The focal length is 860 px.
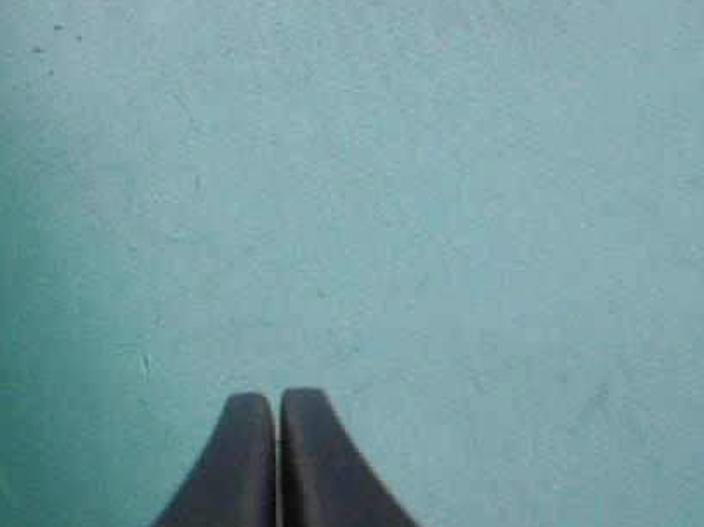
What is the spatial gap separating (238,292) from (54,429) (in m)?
0.075

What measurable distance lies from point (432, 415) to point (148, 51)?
179 millimetres

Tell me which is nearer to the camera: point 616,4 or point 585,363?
point 585,363

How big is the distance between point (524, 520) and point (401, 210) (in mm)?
112

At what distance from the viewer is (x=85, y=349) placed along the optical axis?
279 millimetres

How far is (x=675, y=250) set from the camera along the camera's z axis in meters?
0.321

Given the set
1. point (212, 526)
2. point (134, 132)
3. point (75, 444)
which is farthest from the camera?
point (134, 132)

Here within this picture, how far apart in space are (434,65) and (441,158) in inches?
1.76

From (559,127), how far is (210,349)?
0.160 metres

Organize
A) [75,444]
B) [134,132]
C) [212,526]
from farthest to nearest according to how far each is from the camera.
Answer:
1. [134,132]
2. [75,444]
3. [212,526]

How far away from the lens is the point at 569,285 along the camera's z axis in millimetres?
310

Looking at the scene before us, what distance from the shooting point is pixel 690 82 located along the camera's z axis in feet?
1.169

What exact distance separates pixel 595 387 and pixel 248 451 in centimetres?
21.8

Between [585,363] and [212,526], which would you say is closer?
[212,526]

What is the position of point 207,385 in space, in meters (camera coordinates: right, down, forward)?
(-0.047, 0.040, 0.279)

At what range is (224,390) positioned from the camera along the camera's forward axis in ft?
0.916

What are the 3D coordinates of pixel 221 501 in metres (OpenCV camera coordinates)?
(-0.013, 0.024, 0.087)

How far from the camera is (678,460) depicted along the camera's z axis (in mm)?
288

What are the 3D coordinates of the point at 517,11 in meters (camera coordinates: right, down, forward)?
(0.068, -0.106, 0.363)

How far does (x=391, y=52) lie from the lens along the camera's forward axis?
347 mm

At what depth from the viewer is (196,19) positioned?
0.344 metres

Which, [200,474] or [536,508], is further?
[536,508]

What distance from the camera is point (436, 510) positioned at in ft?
0.890
